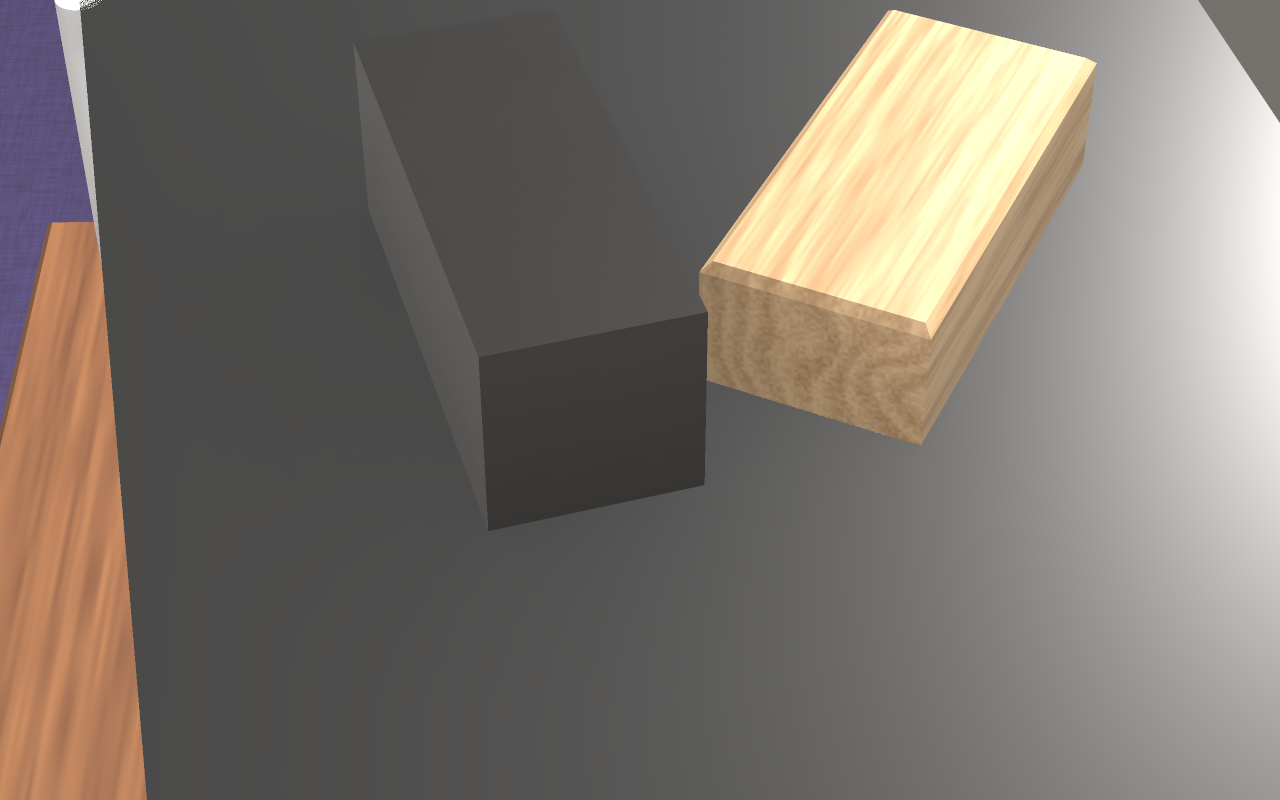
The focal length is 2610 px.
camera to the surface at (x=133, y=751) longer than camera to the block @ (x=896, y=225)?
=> yes
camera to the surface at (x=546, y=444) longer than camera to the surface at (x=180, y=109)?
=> no
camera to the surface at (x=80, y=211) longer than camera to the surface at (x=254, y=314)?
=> yes
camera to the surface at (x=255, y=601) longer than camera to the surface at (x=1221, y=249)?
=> no
